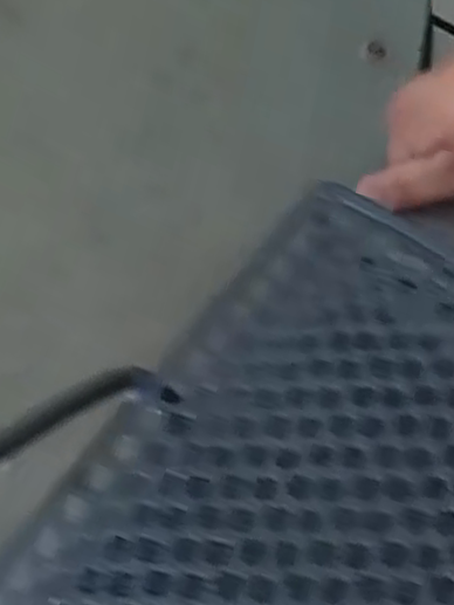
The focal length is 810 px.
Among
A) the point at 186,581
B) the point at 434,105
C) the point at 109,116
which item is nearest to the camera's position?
the point at 186,581

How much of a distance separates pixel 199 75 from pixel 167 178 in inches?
2.79

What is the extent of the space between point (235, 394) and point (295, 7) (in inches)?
11.29

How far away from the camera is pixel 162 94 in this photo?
1.534ft

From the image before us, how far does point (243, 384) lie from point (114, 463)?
0.049m

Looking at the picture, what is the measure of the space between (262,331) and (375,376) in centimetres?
4.2

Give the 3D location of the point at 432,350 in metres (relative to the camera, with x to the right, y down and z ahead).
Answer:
(0.071, 0.016, 0.276)

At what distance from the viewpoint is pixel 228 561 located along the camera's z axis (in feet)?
0.842

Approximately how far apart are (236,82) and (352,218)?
0.607 ft

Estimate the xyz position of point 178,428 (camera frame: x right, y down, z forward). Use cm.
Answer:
(-1.6, 4.1, 27.8)

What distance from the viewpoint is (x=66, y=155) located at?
18.14 inches

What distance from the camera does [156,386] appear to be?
28.6cm

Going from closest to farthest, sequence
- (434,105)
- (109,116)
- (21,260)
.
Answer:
(434,105) < (21,260) < (109,116)

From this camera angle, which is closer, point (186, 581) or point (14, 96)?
point (186, 581)

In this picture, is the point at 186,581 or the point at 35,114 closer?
the point at 186,581

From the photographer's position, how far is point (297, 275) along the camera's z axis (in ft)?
0.974

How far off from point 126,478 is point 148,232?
0.178 m

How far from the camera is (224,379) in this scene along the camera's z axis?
0.931 ft

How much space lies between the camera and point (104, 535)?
26.4 centimetres

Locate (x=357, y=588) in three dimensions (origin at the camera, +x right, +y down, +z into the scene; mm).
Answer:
(39, 84, 247)

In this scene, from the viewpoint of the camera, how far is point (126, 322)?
0.393m

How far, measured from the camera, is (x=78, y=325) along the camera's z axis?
40.0cm
